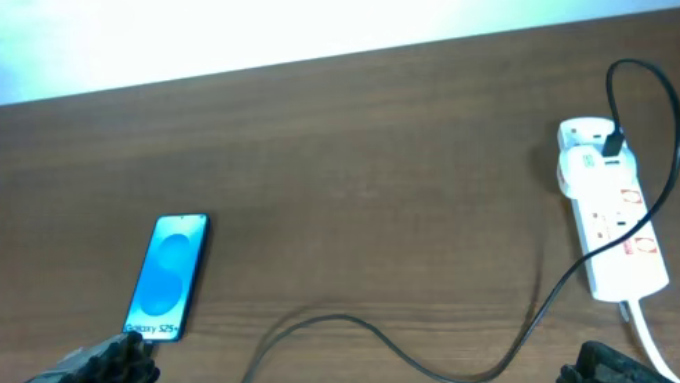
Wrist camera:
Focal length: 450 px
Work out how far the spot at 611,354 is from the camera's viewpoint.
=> 8.0 cm
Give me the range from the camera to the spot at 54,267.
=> 60.2 cm
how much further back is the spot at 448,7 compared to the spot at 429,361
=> 17.9 cm
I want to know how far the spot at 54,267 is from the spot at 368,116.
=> 45.9 cm
